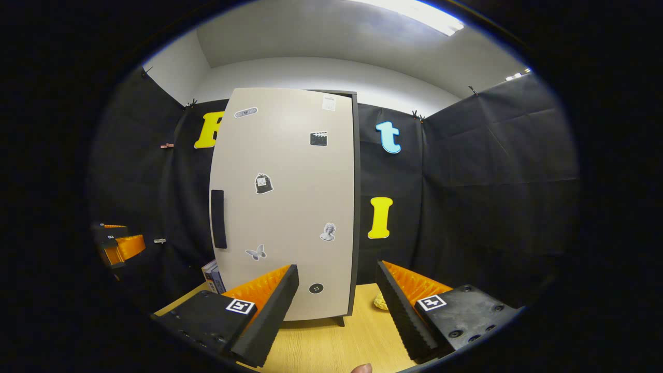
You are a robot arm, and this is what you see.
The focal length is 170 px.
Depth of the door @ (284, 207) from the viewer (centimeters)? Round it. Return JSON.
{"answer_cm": 32}

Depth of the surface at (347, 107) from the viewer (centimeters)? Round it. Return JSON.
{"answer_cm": 38}

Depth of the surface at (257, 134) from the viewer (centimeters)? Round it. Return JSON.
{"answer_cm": 31}

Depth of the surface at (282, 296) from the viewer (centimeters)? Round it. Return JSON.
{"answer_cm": 9}

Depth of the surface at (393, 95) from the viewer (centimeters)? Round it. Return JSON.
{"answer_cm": 112}

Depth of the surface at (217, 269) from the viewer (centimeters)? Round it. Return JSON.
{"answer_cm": 38}

